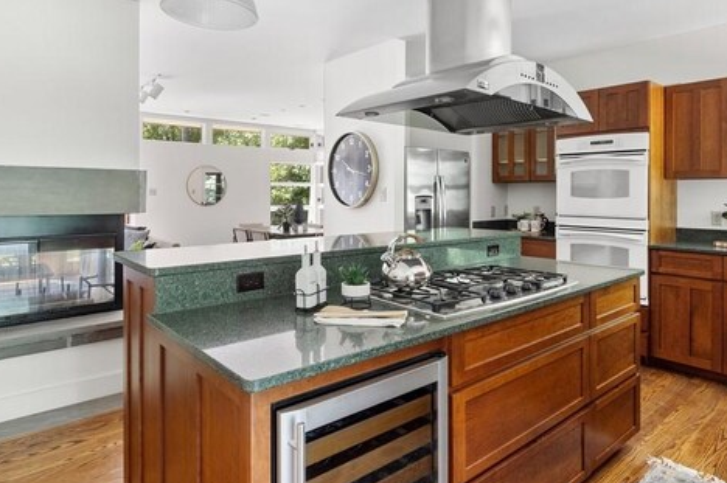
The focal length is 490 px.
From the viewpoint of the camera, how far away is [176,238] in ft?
27.5

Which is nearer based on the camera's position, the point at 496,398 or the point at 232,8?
the point at 496,398

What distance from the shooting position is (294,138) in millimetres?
10717

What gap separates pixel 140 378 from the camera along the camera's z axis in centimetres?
184

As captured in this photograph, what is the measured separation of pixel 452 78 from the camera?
1.87 metres

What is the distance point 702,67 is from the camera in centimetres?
383

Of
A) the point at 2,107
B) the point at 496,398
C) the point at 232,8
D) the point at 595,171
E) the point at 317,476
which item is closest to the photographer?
the point at 317,476

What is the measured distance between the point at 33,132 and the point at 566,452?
3.57 m

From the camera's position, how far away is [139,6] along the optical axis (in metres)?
3.54

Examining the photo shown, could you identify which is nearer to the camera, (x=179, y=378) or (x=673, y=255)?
(x=179, y=378)

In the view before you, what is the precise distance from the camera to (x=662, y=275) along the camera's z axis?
145 inches

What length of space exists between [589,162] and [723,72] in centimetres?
121

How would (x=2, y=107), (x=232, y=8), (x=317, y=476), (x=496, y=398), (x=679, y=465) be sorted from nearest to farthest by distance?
(x=317, y=476), (x=496, y=398), (x=232, y=8), (x=679, y=465), (x=2, y=107)

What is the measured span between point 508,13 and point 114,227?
9.93 feet

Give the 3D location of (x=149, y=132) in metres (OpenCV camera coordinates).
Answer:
(-3.79, -1.95, 8.77)

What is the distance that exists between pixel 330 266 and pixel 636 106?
9.79 ft

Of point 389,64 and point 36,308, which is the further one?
point 389,64

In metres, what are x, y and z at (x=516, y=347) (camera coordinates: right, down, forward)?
(0.56, 0.38, 1.80)

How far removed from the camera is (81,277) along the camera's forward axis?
11.6ft

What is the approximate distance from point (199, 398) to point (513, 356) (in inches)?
42.1

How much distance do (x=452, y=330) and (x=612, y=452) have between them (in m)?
1.48

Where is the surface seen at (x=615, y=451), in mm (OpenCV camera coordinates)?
(1250, 1032, 2452)

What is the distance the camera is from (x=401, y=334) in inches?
57.3
